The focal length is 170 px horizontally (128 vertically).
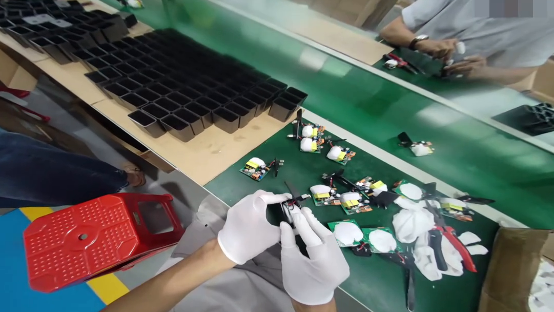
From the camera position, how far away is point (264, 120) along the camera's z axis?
441 mm

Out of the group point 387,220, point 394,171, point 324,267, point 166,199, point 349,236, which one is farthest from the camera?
point 166,199

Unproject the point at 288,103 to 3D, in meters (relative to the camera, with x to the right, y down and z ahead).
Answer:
(0.024, -0.165, 0.420)

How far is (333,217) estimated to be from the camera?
35.3 centimetres

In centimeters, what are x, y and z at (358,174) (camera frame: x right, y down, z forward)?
(18.1, 5.7, 42.4)

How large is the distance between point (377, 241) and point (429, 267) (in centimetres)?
12.2

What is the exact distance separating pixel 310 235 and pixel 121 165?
122.0 cm

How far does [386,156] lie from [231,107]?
0.407m

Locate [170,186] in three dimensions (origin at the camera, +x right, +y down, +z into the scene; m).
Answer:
(-0.668, 0.250, 0.963)

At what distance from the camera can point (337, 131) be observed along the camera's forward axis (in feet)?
1.581

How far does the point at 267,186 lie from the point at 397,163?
0.338m

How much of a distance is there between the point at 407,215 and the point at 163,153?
1.728 feet

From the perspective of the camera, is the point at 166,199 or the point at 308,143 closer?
the point at 308,143

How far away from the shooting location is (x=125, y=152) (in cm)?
96.5

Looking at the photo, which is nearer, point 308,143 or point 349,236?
point 349,236

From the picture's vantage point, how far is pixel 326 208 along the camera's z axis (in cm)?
35.9

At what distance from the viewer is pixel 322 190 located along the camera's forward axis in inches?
13.88

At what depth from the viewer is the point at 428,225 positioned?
0.377m

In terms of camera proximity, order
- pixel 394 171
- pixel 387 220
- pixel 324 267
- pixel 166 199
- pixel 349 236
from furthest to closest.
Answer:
pixel 166 199
pixel 394 171
pixel 387 220
pixel 349 236
pixel 324 267

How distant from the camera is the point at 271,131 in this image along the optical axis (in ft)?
1.397

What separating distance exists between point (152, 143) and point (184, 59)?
309 millimetres

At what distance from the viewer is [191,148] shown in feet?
1.146

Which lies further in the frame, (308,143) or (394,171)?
(394,171)
